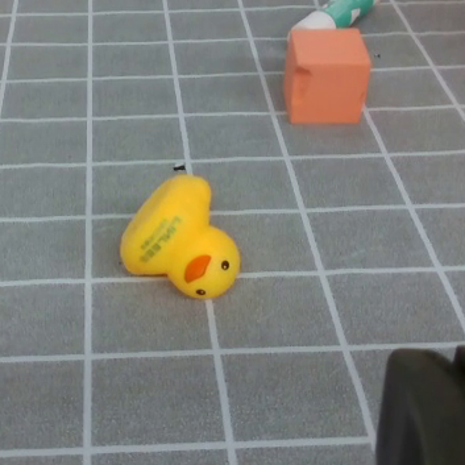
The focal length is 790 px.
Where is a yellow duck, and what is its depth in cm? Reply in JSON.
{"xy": [169, 240], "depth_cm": 31.3}
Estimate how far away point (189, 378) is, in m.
0.30
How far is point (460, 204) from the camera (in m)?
0.38
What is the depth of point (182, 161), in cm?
41.0
